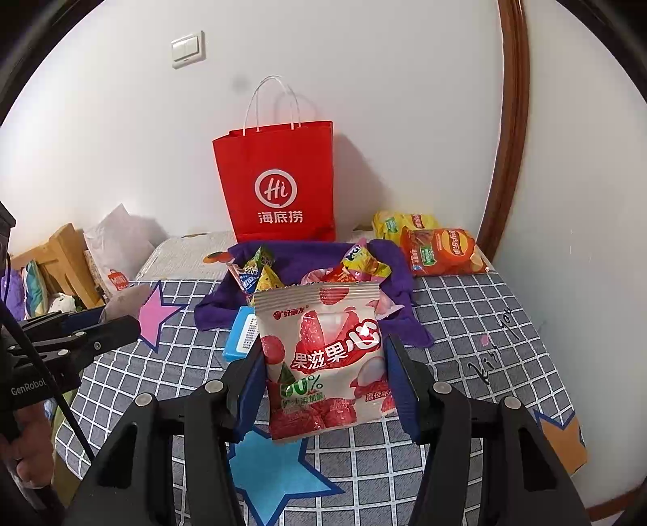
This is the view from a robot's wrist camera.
From this vantage point, how far off is the blue box near (241, 334)? Answer in centimeters. Reply in plain English. I'd estimate 31.9 cm.
Between the point at (275, 263) and the point at (238, 398), which is nearer the lens? Reply in plain English. Should be the point at (238, 398).
Report the point-to-point distance between the blue box near (241, 334) and the point at (238, 398). Answer in centimeters. Reply in plain English. I'd say 26.7 cm.
Give me the range from the camera to the point at (414, 461). Answer in centimeters. Reply in plain English. 22.6 cm, roughly.
Please tell me the depth of the point at (364, 81) as seen from the camera. Answer in centimeters. Reply in plain English. Estimated at 42.1 cm.
What is the distance between the camera and the point at (472, 387)? Answer in centimeters. Reply in plain English. It's about 29.4 cm away.
Find the distance between the point at (404, 144) and the camera. Answer in centimeters. Reply in plain English. It's 51.9 cm away.
